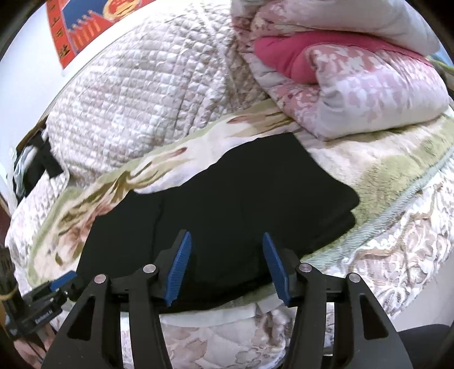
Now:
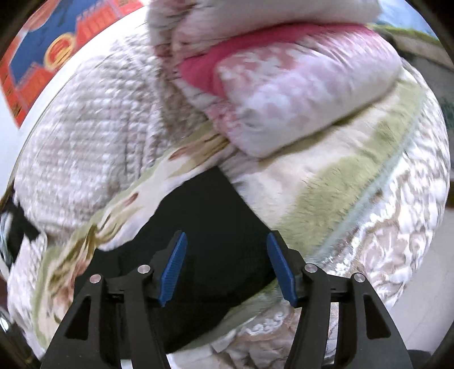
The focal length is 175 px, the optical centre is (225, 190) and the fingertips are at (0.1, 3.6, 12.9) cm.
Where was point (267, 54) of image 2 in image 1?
[353, 53]
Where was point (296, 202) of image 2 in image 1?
[362, 176]
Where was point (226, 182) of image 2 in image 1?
[301, 147]
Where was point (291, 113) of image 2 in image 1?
[366, 106]
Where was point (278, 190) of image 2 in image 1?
[347, 164]
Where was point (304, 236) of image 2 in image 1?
[367, 204]
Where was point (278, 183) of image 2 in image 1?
[346, 159]
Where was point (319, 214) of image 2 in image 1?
[380, 189]
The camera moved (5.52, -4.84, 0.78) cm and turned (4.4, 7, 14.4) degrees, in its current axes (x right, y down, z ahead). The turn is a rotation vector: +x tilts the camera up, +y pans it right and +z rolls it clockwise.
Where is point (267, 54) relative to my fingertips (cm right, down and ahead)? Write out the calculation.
Same point in image 1: (353, 53)
Lens distortion: too large to triangulate
Depth by eye ≈ 15.0 cm
Right of the camera ≈ 4.7 cm
Down from the camera ≈ -15.4 cm
From the fingertips = (right, down, depth) - fingertips = (4.7, -15.4, 15.0) - (0.1, 3.6, 12.9) = (4.6, -19.0, 2.1) cm
Would the fingertips close on that exact spot? no
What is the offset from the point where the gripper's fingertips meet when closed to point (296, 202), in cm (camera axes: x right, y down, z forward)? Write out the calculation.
Same point in image 1: (362, 176)
Lens distortion: too large to triangulate
Depth by eye ≈ 15.7 cm
Right of the camera ≈ 6.7 cm
Down from the camera ≈ 1.2 cm
From the fingertips = (right, down, depth) - fingertips = (6.7, 1.2, 15.7) - (0.1, 3.6, 12.9) = (6.6, -2.4, 2.8) cm
Would the fingertips close on that exact spot? no
